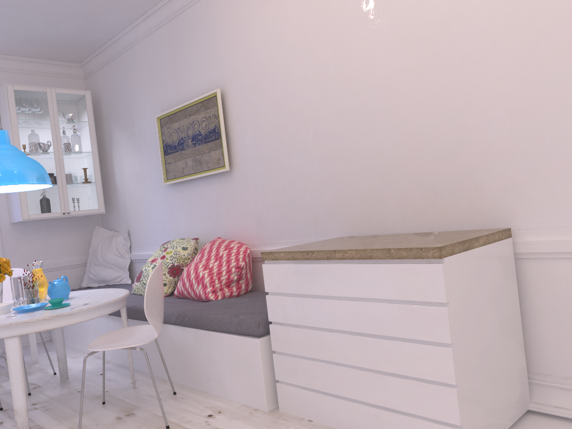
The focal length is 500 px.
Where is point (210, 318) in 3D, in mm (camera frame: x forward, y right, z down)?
(2907, -441, 608)

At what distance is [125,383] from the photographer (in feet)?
11.1

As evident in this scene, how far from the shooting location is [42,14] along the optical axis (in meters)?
4.19

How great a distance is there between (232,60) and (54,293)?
206 cm

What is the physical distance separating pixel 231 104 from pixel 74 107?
88.4 inches

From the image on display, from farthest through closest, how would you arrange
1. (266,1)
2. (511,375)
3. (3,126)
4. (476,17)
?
(3,126), (266,1), (476,17), (511,375)

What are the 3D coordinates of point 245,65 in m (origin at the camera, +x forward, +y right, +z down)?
(3.61, -0.30, -1.09)

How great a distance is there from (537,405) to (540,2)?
1.81 meters

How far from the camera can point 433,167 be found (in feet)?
8.56

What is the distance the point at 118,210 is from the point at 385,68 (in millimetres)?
3546

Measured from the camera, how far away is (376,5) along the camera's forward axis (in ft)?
9.09

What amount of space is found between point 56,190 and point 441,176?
389cm

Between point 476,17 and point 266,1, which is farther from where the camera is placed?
point 266,1

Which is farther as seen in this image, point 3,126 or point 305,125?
point 3,126

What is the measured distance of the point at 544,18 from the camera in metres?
2.16

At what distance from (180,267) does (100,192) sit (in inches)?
71.8

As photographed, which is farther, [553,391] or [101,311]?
[101,311]

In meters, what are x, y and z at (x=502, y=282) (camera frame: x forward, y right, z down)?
(2.20, 0.96, 0.30)

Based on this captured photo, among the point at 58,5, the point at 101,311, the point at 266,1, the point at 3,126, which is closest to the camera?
the point at 101,311

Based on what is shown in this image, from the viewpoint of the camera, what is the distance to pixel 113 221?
5.44 m

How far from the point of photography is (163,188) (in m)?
4.60

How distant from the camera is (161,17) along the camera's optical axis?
434 centimetres

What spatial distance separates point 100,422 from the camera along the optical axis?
2.74m
